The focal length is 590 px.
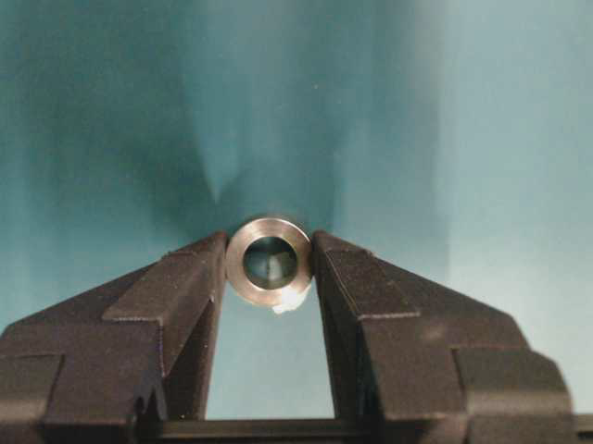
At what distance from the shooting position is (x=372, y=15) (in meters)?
0.16

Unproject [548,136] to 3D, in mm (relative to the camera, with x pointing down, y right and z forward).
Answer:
(-23, 73, 163)

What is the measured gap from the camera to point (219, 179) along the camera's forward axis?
0.16 metres

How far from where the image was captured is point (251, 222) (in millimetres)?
167

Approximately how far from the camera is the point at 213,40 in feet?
0.52

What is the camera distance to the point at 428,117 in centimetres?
16.1

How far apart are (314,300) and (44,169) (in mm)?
84

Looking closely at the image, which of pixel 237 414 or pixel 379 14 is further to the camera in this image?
pixel 237 414

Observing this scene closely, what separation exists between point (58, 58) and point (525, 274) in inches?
5.64

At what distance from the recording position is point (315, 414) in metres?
0.18

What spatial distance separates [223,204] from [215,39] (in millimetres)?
45

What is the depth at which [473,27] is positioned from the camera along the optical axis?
157 millimetres

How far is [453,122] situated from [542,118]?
0.03 meters

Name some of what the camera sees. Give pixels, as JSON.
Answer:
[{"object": "small silvery metal ring washer", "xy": [270, 261]}]

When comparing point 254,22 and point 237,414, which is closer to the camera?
point 254,22

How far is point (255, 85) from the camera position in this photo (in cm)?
16.0

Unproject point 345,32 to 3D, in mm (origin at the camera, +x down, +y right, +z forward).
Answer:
(-50, 16, 157)

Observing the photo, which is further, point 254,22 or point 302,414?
point 302,414
